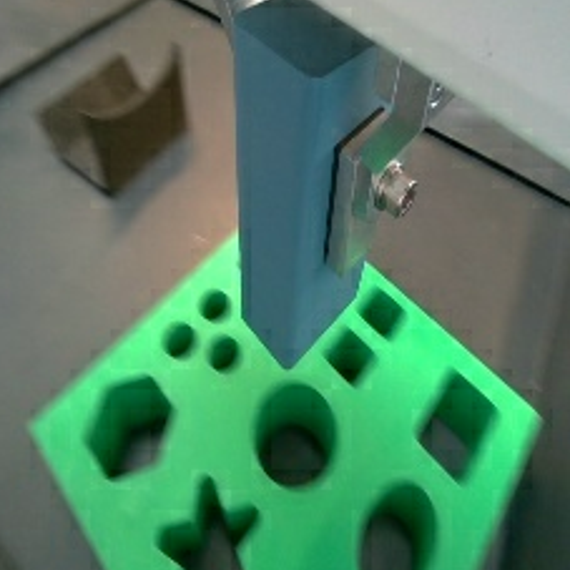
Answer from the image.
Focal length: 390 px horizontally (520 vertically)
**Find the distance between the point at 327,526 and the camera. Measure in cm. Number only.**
21.7

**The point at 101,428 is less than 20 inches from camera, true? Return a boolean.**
true

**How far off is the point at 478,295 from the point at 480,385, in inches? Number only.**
4.7

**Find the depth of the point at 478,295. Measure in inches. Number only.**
14.3

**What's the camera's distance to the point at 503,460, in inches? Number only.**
9.4

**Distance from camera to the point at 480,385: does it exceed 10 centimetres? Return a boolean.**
true

